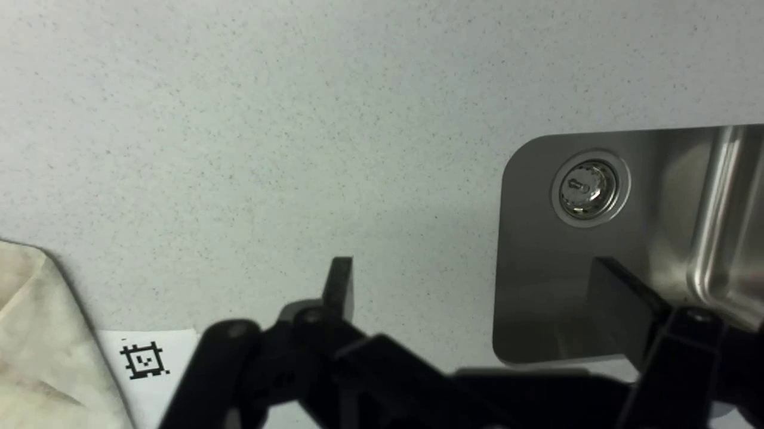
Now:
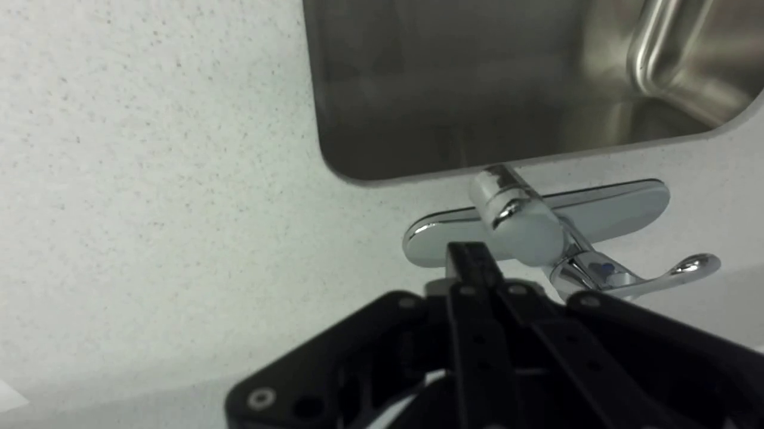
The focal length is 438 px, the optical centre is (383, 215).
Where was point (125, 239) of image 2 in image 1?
hidden
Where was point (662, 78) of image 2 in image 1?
[717, 294]
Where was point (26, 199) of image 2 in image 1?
hidden
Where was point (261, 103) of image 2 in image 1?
[464, 314]
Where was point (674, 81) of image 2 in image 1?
[727, 296]
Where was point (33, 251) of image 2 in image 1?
hidden
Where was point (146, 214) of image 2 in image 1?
hidden
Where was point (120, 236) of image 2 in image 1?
hidden
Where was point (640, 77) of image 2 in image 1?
[699, 291]
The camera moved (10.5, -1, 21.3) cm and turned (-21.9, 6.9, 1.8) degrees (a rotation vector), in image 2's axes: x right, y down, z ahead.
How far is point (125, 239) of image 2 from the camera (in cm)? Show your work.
In image 1: hidden, so can't triangulate
Depth by eye ≈ 31.1 cm
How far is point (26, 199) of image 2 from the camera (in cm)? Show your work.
In image 1: hidden, so can't triangulate
Depth by eye ≈ 27.6 cm
